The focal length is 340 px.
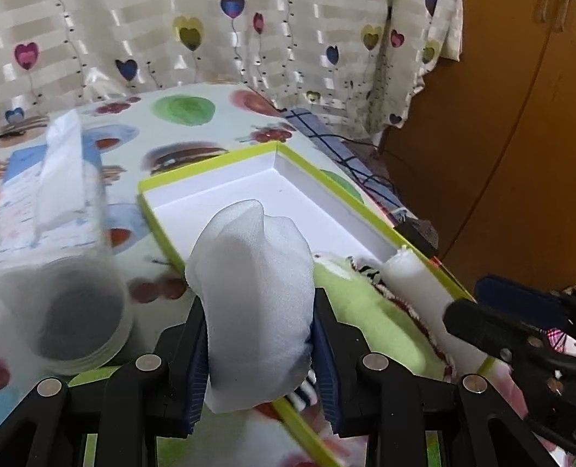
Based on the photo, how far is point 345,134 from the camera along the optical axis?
35.46 inches

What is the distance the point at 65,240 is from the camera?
0.165m

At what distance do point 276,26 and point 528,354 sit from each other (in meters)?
0.735

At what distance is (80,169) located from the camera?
17.8 cm

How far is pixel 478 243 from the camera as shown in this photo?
898 millimetres

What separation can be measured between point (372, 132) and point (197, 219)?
868 mm

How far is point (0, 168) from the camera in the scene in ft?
0.941

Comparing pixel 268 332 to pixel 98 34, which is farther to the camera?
pixel 98 34

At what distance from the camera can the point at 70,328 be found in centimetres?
13.7

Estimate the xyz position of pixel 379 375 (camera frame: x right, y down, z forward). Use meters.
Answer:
(0.023, 0.035, 0.075)

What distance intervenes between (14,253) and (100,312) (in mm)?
73

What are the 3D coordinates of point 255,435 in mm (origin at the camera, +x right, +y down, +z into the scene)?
(-16, 120, 172)

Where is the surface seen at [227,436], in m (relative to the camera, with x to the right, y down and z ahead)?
(-0.032, 0.120, 0.168)

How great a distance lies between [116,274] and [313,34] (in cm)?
71.0

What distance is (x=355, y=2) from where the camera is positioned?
2.155ft

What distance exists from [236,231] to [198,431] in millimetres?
143

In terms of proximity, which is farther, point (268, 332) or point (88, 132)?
point (88, 132)

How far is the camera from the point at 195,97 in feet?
1.490

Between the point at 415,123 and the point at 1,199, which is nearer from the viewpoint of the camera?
the point at 1,199

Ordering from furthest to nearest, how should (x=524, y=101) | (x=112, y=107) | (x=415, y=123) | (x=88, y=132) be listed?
(x=415, y=123) → (x=524, y=101) → (x=112, y=107) → (x=88, y=132)

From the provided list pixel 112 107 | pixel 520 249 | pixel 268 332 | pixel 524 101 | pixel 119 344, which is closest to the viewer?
pixel 268 332

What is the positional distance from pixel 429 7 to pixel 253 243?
86.6 centimetres

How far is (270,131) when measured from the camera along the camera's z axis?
0.409m
